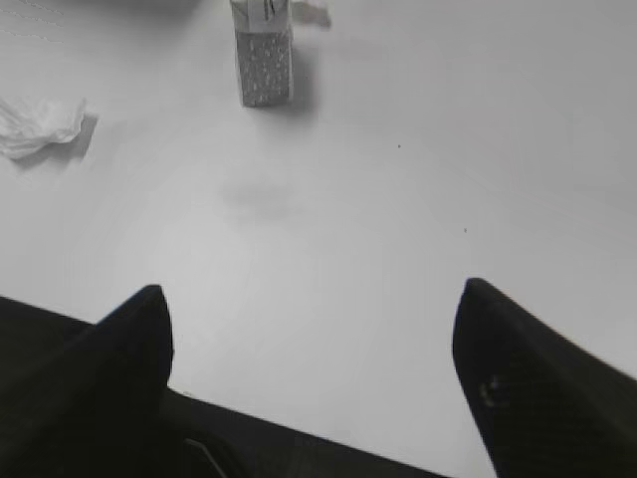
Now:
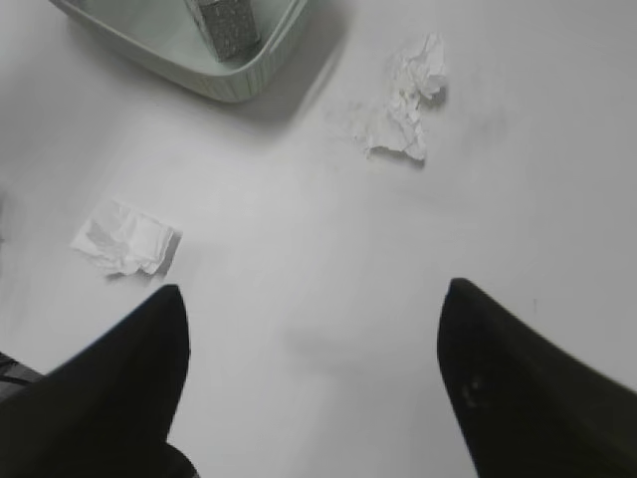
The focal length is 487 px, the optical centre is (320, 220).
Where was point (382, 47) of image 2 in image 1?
out of view
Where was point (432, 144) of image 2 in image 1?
[334, 10]
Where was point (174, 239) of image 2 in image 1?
[90, 120]
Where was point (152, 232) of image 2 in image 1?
[65, 109]
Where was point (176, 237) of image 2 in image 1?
[93, 118]
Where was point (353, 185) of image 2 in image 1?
hidden
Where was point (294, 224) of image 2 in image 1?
[214, 91]
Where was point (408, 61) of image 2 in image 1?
out of view
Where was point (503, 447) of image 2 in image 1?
on the gripper
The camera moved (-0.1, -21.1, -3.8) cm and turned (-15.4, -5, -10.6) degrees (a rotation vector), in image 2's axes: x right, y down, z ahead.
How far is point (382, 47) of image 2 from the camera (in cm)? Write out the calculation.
Match in image 1: out of view, so can't triangulate
Estimated depth ≈ 39.6 cm
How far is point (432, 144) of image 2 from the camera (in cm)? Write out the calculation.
Match in image 1: (334, 10)
Lens distortion: small
Corrected for the turn = (334, 10) rotated by (15.4, 5, 10.6) degrees = (442, -161)
Shift in y = -161 − 144 = -305 px
Pixels from centre = -161 − 220 = -381 px
Depth = (focal length × move down − pixels from centre × move ahead) / shift = (487 × (-21.1) − (-381) × (-3.8)) / (-305) = (-10275.7 − 1447.8) / (-305) = -11723.5 / (-305) = 38.4 cm
